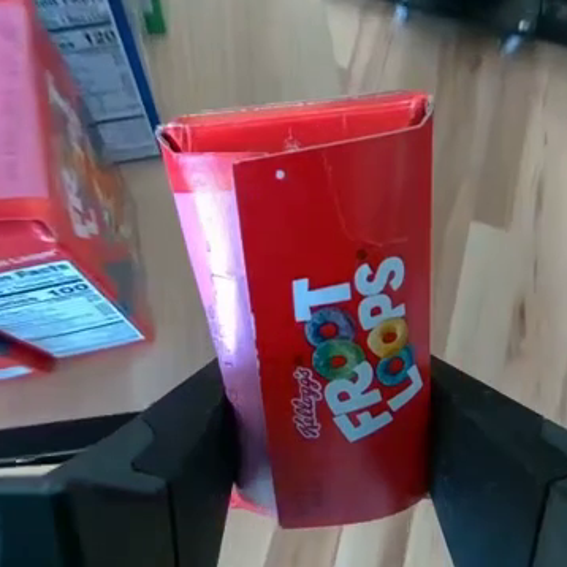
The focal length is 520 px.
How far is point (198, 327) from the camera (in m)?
0.227
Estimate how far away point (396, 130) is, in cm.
6.5
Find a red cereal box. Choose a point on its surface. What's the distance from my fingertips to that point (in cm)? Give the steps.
Where the fingertips would meet: at (333, 379), depth ≈ 11.0 cm
Red cereal box: at (301, 176), depth ≈ 6.4 cm
Ahead = object depth - fingertip depth = 6.4 - 11.0 = -4.6 cm
Right of the fingertips ≈ -0.8 cm
Down from the fingertips ≈ -3.3 cm
Distance = √(ahead² + right² + down²) = √((-4.6)² + (-0.8)² + (-3.3)²) = 5.7 cm
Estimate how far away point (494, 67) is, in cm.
46.1
